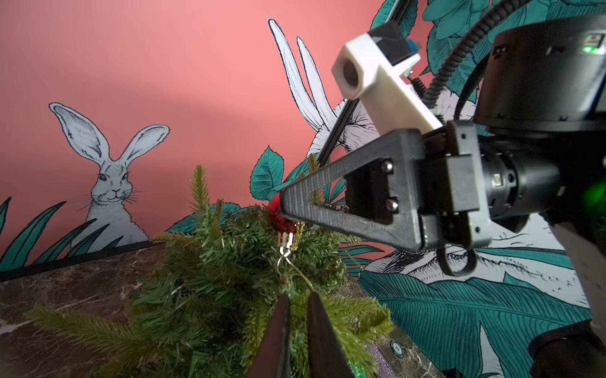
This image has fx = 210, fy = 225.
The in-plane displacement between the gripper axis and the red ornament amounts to 0.9 cm left and 0.8 cm up.
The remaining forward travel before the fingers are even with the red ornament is 4.4 cm.
